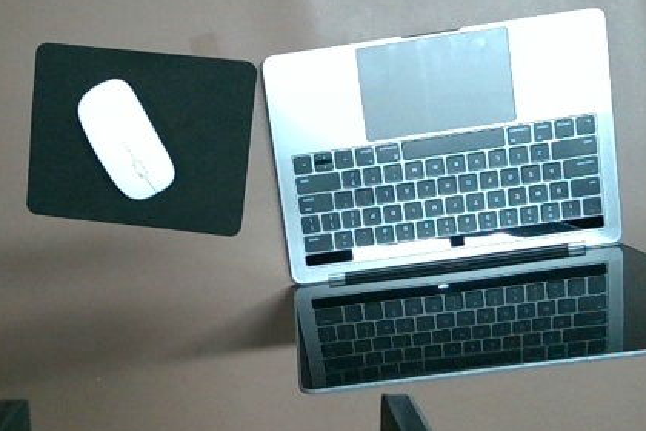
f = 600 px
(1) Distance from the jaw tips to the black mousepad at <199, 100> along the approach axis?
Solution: 15.5 in
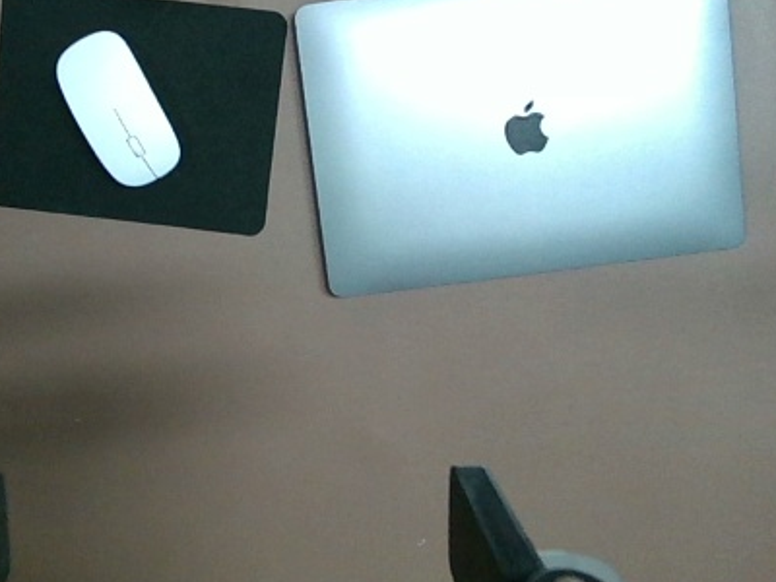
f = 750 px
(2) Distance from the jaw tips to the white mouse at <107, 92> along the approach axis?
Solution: 14.4 in
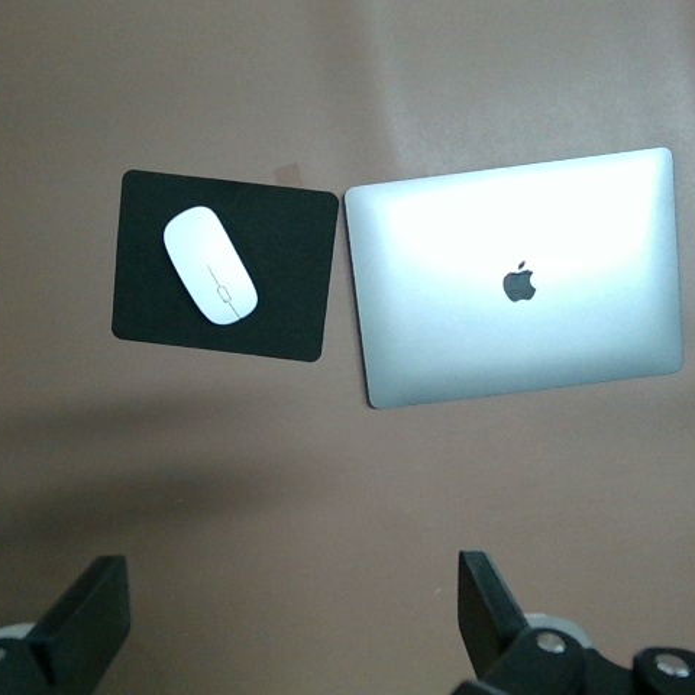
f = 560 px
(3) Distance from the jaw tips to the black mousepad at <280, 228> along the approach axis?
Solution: 14.9 in
